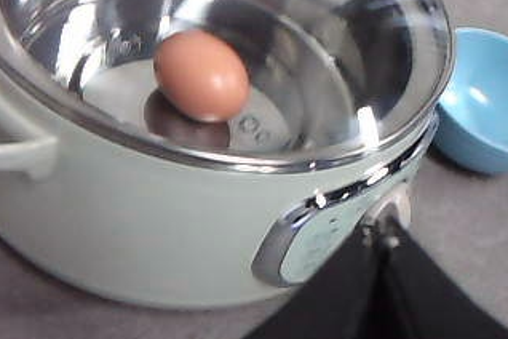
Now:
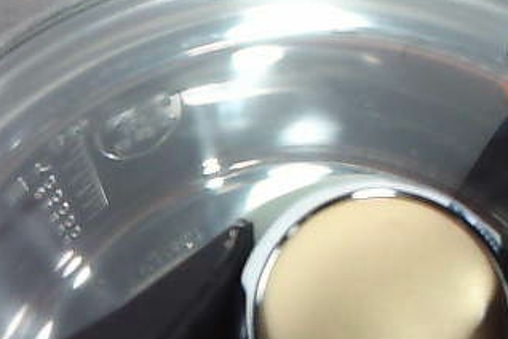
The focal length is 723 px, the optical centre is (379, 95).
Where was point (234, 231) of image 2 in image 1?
moved
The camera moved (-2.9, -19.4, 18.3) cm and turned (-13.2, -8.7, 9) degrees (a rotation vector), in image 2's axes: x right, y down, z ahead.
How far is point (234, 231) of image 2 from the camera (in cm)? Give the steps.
Same point in image 1: it moved, so can't triangulate
Estimated depth: about 12.3 cm
